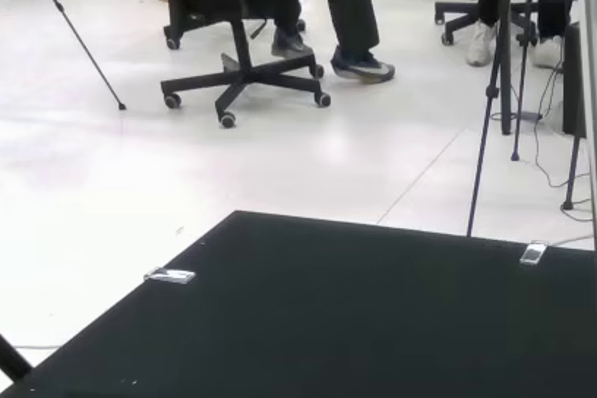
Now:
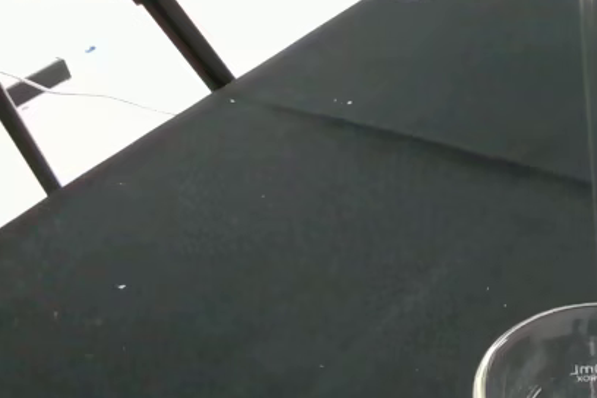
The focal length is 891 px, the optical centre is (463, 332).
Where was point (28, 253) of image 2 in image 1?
out of view
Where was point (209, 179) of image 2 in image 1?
out of view
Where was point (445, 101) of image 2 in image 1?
[213, 375]
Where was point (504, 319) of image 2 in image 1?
out of view
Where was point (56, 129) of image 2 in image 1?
out of view
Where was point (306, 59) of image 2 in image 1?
[93, 345]
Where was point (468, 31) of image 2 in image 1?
[229, 312]
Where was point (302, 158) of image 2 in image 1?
out of view
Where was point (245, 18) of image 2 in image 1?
[11, 246]
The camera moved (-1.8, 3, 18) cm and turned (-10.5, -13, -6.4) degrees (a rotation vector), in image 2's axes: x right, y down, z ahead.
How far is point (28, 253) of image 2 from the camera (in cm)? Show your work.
Same point in image 1: out of view, so can't triangulate
Estimated depth ≈ 47.7 cm
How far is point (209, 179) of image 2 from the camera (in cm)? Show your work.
Same point in image 1: out of view, so can't triangulate
Estimated depth ≈ 51.4 cm
